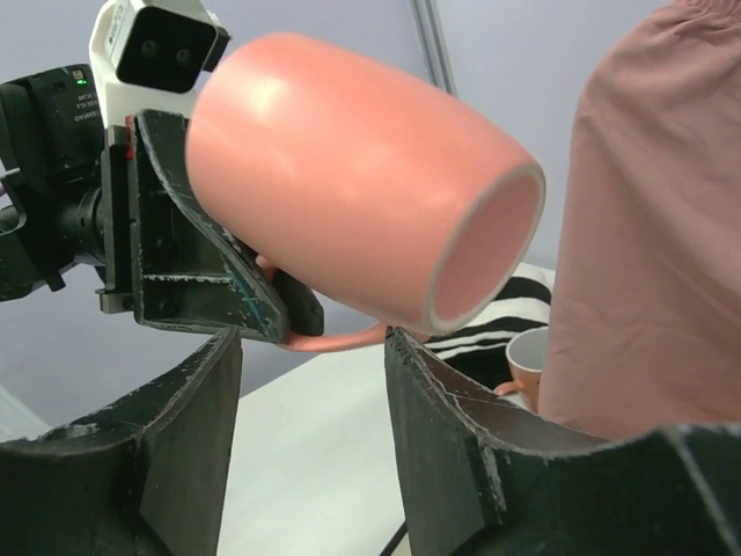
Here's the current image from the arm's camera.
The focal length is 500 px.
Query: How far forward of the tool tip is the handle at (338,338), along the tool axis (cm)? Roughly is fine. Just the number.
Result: 2
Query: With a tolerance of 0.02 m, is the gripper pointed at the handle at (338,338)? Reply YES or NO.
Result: NO
